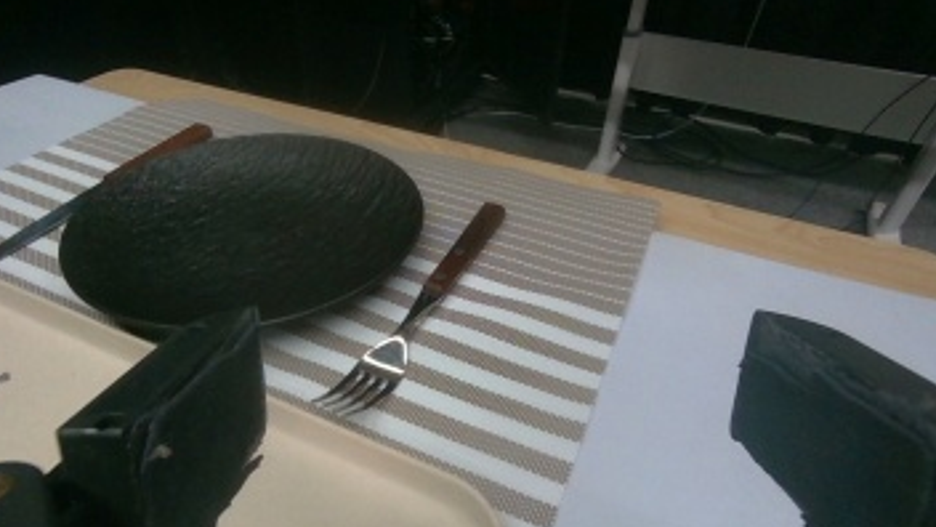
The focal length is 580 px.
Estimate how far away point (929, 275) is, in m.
0.39
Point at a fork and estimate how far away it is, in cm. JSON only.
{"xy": [368, 381], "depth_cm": 27.7}
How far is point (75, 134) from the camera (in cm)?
46.7
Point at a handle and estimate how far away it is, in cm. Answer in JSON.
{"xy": [482, 227], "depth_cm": 36.3}
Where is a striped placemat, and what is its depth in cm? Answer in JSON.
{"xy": [485, 411], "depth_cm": 26.7}
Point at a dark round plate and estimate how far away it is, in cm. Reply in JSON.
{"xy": [267, 222], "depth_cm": 36.3}
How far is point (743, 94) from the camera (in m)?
1.46
